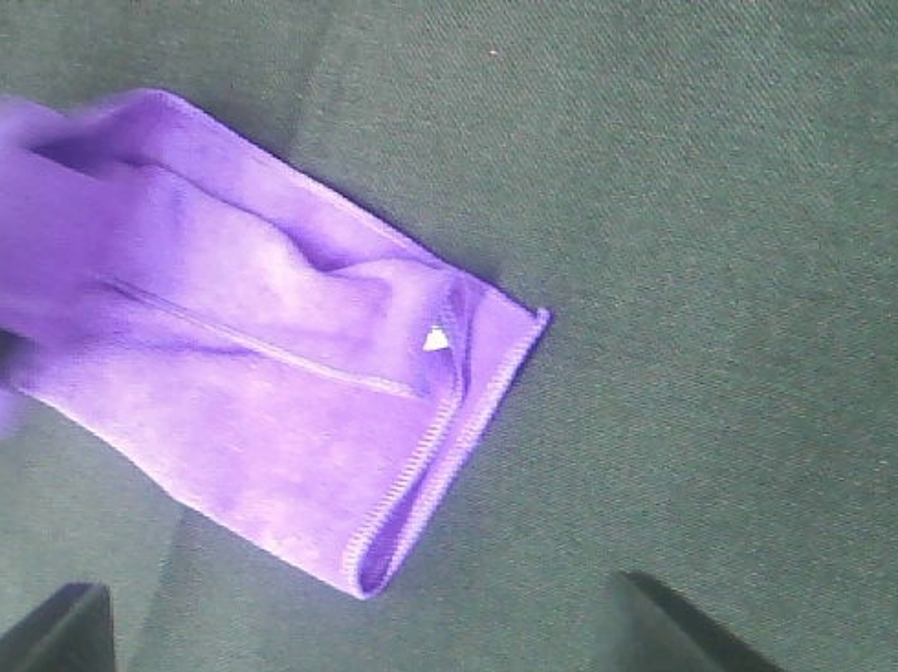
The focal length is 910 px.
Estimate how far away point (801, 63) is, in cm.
30.2
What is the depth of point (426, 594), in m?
0.342
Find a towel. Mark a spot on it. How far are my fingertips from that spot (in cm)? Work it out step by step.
Where the fingertips would meet: at (350, 646), depth ≈ 12.0 cm
Towel: at (259, 367), depth ≈ 35.4 cm
Ahead = object depth - fingertip depth = 35.4 - 12.0 = 23.4 cm
Right of the fingertips ≈ -3.5 cm
Down from the fingertips ≈ -4.7 cm
Straight-line distance = sqrt(ahead^2 + right^2 + down^2) = sqrt(23.4^2 + (-3.5)^2 + (-4.7)^2) = 24.1 cm
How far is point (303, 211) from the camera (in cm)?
35.3
